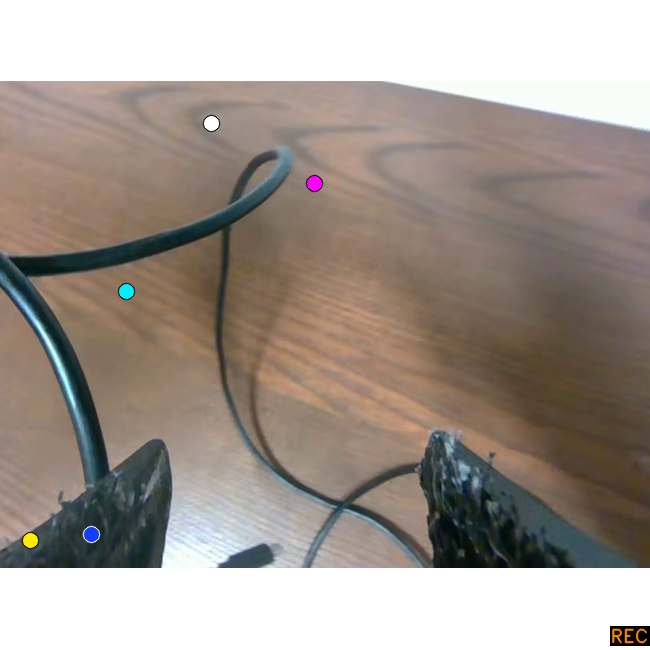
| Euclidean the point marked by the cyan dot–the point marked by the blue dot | 36 cm |
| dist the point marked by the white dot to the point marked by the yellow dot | 47 cm |
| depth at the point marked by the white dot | 45 cm |
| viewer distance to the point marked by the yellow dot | 6 cm |
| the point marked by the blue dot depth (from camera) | 6 cm |
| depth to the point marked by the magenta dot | 42 cm |
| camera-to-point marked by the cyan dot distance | 39 cm |
